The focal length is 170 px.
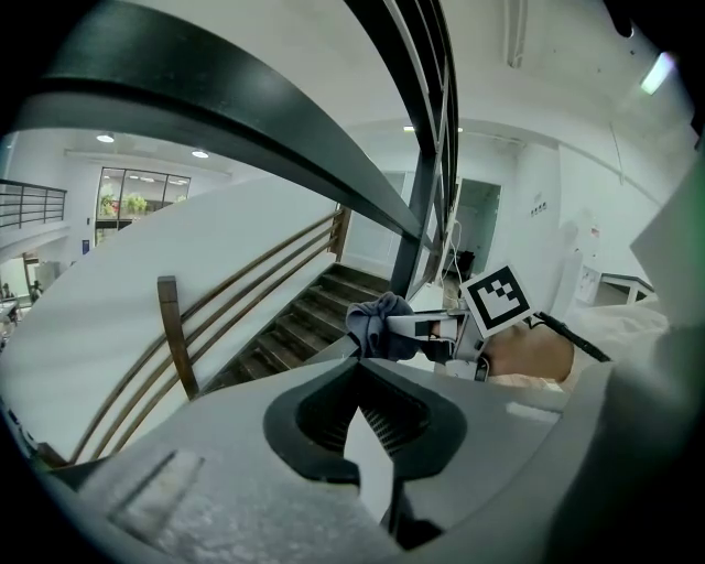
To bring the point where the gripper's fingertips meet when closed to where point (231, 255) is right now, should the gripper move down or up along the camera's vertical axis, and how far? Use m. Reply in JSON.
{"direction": "up", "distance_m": 0.240}

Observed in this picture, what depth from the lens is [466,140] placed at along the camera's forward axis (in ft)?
8.29

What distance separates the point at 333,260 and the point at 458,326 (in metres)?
2.18

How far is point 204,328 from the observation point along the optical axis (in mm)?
1075

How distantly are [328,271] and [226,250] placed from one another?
49.84 inches

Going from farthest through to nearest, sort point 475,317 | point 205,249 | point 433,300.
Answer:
point 433,300 → point 205,249 → point 475,317

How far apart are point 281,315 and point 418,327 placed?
1.77 metres

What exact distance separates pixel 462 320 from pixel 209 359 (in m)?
1.85

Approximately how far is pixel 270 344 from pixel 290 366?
351 mm

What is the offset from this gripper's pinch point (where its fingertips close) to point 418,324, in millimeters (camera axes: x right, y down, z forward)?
(81, 13, 112)

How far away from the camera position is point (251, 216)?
1.27 metres

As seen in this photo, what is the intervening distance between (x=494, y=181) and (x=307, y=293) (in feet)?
13.42

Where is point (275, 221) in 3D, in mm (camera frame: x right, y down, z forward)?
(-758, -536, 1485)

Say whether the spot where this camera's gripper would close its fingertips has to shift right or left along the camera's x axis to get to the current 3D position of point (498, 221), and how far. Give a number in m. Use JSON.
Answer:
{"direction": "right", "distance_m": 2.929}

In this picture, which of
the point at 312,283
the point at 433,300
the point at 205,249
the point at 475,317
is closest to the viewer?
the point at 475,317

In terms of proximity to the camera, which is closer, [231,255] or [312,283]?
[231,255]

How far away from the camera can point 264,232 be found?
1.42m

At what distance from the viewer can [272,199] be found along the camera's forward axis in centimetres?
138.6

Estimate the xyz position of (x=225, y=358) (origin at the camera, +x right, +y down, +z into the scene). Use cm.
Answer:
(-121.6, 76.7, 125.1)

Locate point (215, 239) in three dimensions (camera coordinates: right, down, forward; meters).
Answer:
(-1.085, -0.295, 1.066)

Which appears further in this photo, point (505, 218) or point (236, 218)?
point (505, 218)

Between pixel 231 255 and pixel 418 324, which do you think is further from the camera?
pixel 231 255

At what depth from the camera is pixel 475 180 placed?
2733 mm

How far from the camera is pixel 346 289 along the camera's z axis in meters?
1.92

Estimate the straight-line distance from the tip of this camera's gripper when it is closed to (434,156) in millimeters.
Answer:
361

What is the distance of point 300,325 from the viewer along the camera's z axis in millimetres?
1674

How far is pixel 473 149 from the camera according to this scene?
8.327 ft
